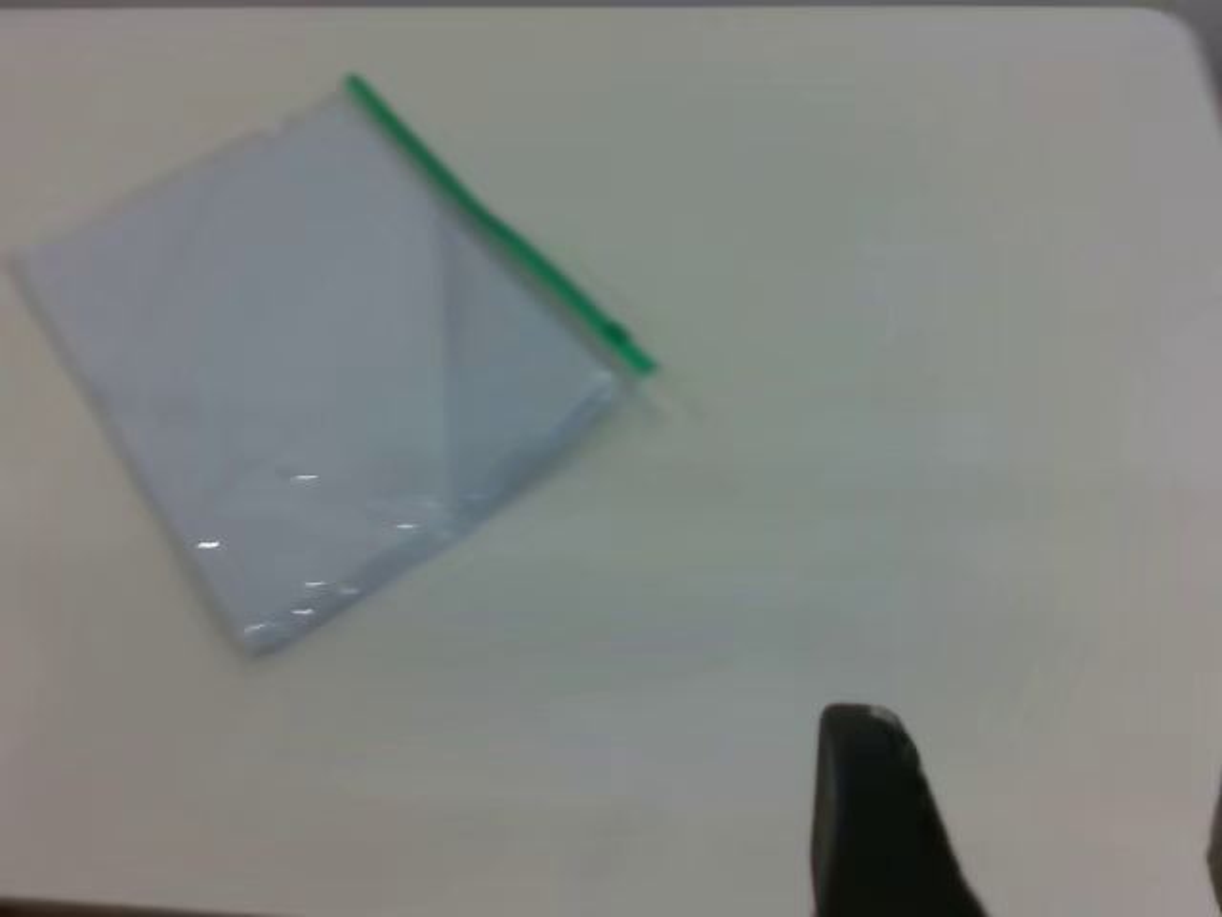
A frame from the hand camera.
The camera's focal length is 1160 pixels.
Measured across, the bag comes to 229 millimeters.
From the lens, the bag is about 603 millimeters away.
